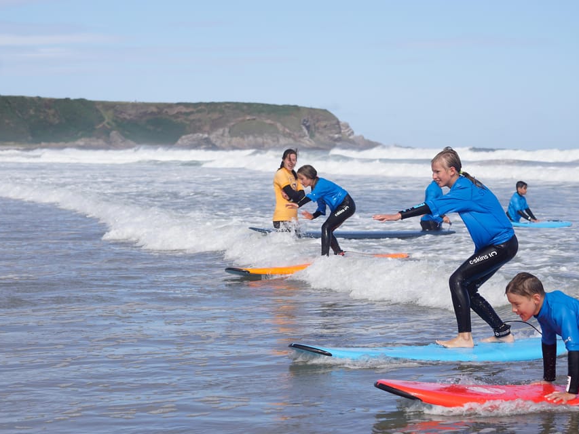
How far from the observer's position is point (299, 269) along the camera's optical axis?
421 inches

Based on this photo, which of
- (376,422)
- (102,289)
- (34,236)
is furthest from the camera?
(34,236)

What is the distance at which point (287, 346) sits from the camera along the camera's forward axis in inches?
265

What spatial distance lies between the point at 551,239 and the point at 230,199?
12424 millimetres

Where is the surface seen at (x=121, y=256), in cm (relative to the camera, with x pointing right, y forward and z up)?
(-266, 1253, -63)

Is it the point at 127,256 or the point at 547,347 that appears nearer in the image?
the point at 547,347

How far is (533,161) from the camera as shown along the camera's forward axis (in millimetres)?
55818

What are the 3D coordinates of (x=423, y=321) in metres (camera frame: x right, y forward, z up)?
(1.33, 7.88, -1.04)

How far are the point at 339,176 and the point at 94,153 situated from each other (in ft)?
133

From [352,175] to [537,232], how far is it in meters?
29.5

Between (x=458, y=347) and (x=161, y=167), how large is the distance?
50.0m

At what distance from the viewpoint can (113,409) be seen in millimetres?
4990

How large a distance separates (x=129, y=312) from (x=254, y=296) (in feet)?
5.54

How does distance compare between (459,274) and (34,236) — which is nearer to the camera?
(459,274)

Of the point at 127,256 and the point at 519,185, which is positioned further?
the point at 519,185

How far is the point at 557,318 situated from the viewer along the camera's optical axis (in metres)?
4.84

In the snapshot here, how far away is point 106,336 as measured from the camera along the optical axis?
708cm

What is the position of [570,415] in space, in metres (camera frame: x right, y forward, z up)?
(1.76, 4.97, -1.25)

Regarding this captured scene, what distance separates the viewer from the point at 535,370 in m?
6.04

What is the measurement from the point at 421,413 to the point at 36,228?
12.9m

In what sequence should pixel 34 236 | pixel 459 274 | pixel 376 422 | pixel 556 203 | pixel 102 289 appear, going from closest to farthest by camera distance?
pixel 376 422
pixel 459 274
pixel 102 289
pixel 34 236
pixel 556 203

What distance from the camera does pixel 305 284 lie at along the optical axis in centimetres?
1021

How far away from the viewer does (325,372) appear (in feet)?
19.5
